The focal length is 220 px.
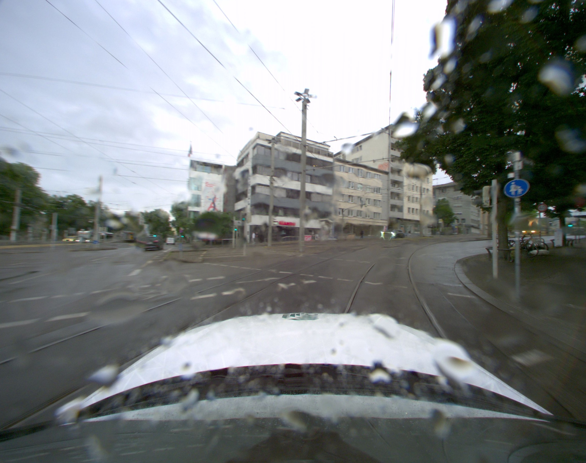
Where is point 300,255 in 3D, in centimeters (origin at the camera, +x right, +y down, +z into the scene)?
(23, 155, 1362)

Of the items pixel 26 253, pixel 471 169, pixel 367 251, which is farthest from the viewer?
pixel 26 253

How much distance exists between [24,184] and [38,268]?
7662 centimetres

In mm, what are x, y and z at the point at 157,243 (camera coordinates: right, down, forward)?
(-13754, 1318, 21571)

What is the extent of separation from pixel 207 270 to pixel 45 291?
14.0 feet

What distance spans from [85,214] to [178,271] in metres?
90.7

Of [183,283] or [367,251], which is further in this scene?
[367,251]

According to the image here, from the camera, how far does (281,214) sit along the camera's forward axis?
3586cm

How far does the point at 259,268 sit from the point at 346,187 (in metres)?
36.9

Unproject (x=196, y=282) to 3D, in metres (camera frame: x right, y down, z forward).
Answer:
(-3.11, 1.59, 6.76)

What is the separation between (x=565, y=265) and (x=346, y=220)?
34.8 m

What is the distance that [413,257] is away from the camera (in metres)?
12.2

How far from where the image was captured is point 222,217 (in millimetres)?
35435

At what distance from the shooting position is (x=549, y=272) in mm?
7210

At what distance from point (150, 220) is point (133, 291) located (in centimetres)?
6438

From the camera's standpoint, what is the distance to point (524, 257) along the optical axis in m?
10.2

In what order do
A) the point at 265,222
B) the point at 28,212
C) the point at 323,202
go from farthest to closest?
the point at 28,212, the point at 323,202, the point at 265,222

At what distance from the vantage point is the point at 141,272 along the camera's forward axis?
8897 mm

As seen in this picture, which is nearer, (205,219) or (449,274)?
(449,274)

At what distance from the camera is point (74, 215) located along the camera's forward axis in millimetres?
68854

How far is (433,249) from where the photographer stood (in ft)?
53.8

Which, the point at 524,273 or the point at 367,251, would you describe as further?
the point at 367,251

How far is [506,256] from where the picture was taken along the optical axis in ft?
33.1
